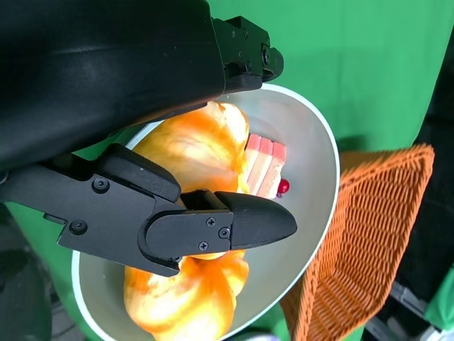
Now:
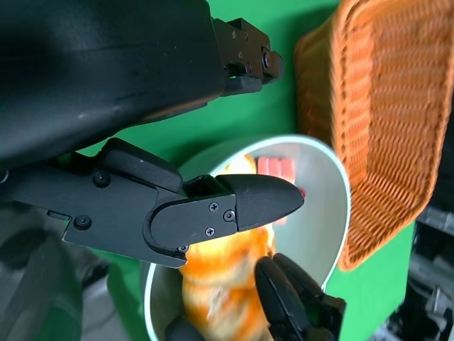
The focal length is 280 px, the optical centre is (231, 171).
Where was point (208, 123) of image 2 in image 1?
hidden
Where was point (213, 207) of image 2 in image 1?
moved
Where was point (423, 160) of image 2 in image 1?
[383, 272]
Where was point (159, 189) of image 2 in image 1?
on the gripper
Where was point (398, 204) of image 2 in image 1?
[356, 303]
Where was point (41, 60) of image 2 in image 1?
on the gripper
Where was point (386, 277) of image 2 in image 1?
out of view
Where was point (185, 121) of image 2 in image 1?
hidden
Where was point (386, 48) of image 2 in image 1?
hidden
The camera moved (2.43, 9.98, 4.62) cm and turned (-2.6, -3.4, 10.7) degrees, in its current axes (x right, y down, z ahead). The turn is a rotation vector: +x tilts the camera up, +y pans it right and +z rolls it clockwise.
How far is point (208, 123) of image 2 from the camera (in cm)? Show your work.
Match in image 1: hidden, so can't triangulate
Depth ≈ 26.2 cm
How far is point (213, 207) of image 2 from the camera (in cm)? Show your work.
Match in image 1: it moved, so can't triangulate
Depth ≈ 11.8 cm
